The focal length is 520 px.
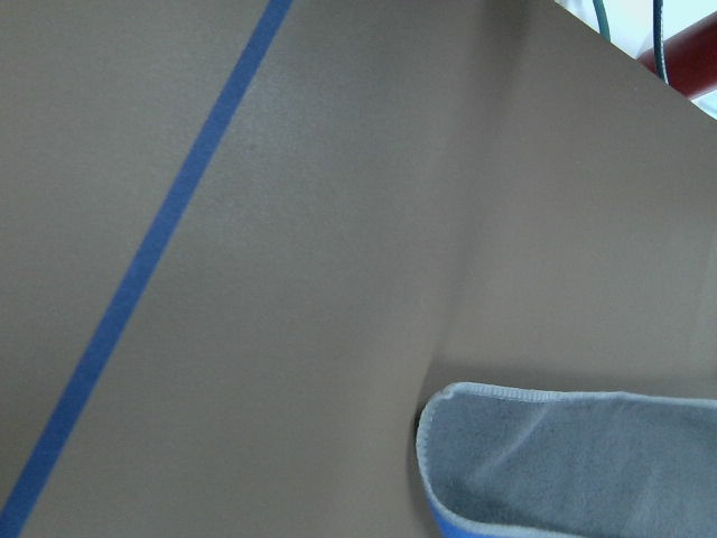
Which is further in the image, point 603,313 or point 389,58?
point 603,313

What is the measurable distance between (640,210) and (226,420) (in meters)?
0.294

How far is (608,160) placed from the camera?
13.51 inches

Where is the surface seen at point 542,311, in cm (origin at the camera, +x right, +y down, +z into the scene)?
(10.9, 2.6, 31.0)

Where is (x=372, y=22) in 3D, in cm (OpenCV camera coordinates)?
(0.7, -13.7, 29.0)

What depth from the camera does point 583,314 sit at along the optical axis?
32.1 centimetres

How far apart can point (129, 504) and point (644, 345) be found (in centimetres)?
31.0

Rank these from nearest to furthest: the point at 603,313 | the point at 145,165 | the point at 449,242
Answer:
1. the point at 145,165
2. the point at 449,242
3. the point at 603,313

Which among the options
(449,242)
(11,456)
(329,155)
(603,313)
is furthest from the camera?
(603,313)

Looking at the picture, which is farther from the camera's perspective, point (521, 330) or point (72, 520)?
point (521, 330)

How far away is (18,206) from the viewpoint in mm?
218

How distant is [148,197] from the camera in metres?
0.237

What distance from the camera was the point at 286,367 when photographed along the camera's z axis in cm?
25.0

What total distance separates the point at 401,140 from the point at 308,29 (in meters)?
0.077

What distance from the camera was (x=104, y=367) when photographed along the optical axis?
0.222 meters

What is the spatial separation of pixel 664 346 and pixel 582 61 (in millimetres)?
198

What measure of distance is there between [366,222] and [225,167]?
7.7cm

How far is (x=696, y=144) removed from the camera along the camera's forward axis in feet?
1.239

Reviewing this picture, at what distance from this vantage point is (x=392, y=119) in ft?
0.944

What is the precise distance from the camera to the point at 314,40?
27.6 cm

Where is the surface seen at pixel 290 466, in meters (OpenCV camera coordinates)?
(-0.033, 0.095, 0.246)

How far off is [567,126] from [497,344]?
151 mm

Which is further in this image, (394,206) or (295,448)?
(394,206)
